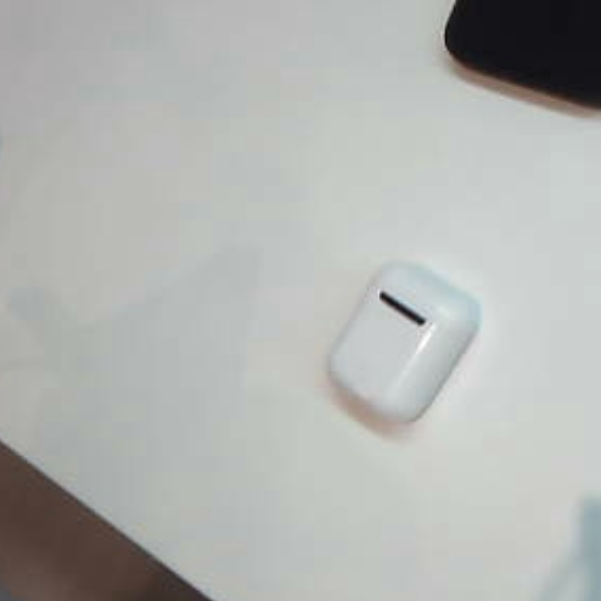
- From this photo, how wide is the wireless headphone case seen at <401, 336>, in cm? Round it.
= 4
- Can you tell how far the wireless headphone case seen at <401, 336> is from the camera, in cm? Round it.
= 35
